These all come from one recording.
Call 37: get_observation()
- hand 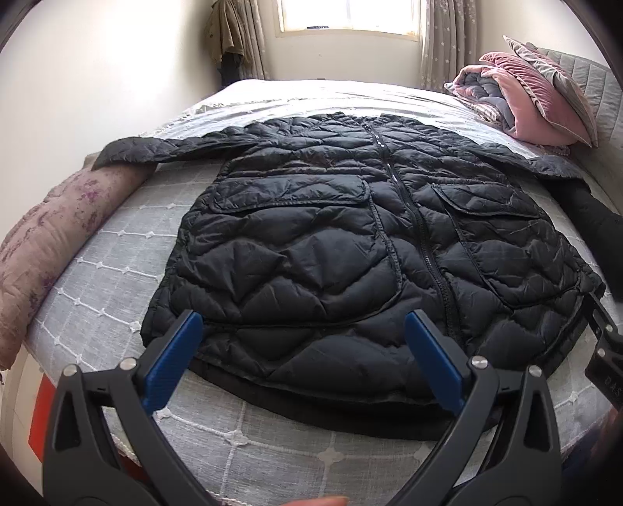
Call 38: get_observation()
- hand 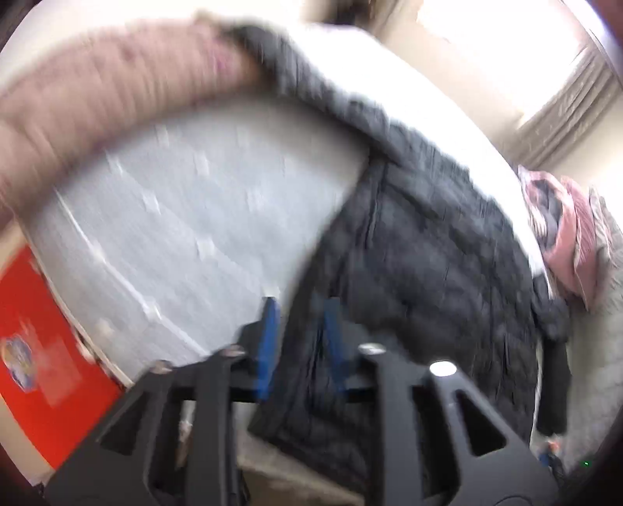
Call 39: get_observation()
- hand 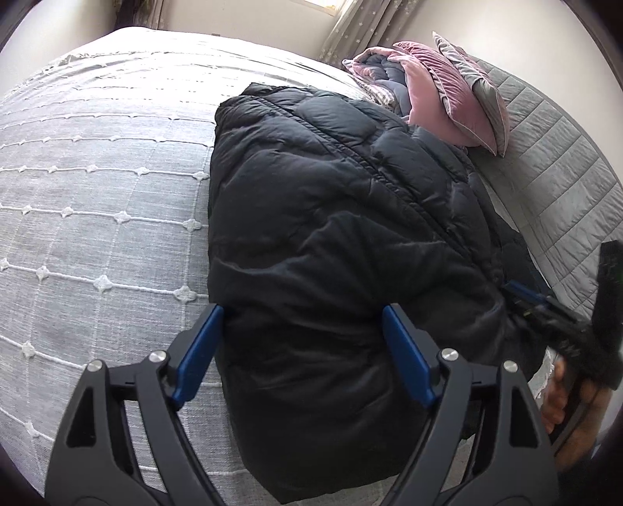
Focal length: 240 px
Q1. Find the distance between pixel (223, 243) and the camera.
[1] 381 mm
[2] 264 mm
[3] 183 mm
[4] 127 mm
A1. 4

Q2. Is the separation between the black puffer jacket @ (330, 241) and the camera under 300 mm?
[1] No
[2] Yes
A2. 2

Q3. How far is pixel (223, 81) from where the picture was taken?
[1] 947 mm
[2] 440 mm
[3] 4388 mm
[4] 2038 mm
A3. 2

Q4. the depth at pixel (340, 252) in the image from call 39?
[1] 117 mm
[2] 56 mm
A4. 1

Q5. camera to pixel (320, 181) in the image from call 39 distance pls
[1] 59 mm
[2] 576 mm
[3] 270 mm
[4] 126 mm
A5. 4

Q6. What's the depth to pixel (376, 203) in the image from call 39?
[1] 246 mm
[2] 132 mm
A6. 2

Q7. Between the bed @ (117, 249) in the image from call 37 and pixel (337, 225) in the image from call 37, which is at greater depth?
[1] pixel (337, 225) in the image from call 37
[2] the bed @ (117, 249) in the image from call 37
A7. 2

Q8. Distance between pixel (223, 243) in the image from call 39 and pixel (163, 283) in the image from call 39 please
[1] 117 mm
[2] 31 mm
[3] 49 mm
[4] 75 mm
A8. 4

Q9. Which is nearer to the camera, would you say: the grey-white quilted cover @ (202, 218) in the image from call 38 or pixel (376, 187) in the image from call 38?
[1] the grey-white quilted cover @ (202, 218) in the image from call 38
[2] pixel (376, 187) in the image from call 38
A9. 1

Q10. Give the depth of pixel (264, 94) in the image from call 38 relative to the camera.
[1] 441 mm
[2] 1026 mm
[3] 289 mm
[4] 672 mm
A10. 3

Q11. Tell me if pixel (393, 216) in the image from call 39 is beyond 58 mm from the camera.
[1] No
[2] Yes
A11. 2

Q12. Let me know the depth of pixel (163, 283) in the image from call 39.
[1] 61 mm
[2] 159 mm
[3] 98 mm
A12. 2

